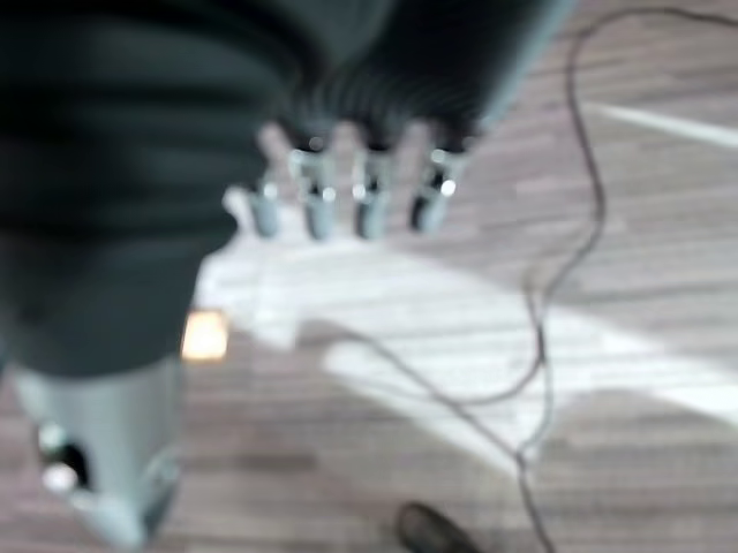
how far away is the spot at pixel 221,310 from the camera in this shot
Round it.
0.57 m
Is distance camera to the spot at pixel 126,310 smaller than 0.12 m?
yep
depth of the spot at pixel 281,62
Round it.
0.06 m
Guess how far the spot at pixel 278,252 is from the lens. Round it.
0.58 m
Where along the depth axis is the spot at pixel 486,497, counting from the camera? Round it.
0.42 m
